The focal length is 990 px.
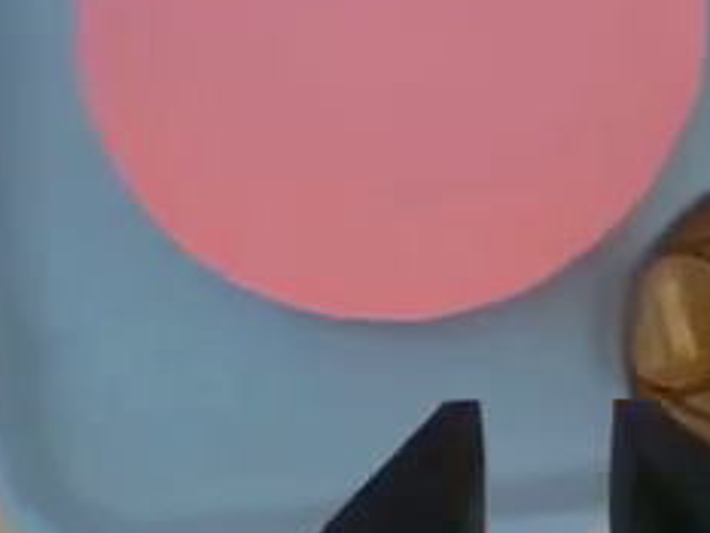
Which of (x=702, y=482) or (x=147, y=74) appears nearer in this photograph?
(x=702, y=482)

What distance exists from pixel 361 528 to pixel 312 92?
0.344 metres

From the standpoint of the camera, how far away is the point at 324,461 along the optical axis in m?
0.407

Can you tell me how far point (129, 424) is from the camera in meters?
0.416

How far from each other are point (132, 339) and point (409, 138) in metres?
0.142

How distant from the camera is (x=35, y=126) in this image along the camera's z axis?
0.424 meters

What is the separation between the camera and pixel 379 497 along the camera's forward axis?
8.1cm

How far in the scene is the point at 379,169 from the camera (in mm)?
400

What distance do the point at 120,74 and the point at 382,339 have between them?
151 millimetres

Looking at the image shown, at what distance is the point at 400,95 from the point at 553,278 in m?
0.098

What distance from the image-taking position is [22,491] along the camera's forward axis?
16.51 inches

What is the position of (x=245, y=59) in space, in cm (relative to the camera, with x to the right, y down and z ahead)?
(-4.4, -8.5, 40.9)

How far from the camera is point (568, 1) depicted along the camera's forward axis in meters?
0.395

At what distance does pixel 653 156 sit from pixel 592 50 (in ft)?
0.166

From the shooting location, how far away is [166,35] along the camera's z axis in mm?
409

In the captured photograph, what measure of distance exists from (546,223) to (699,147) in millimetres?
76

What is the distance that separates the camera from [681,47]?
1.252ft

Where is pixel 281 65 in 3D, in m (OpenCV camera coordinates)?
(-0.029, -0.082, 0.408)

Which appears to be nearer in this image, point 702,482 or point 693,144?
point 702,482

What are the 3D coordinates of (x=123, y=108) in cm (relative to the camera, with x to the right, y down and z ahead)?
(-9.2, -6.4, 40.5)

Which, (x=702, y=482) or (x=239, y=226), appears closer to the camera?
(x=702, y=482)
